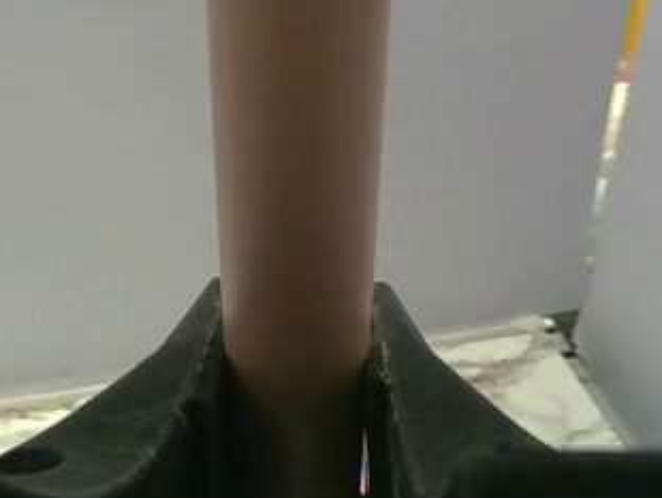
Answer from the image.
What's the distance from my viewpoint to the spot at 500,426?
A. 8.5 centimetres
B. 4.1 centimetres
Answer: A. 8.5 centimetres
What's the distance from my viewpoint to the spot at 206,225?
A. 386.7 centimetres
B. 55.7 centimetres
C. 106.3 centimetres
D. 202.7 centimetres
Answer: B. 55.7 centimetres
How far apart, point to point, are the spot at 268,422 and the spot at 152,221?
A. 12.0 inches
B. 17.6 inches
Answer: B. 17.6 inches
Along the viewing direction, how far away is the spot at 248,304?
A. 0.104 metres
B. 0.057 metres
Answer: A. 0.104 metres
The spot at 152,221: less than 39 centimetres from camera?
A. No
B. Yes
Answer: A. No
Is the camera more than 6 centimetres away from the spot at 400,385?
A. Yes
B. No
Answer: A. Yes
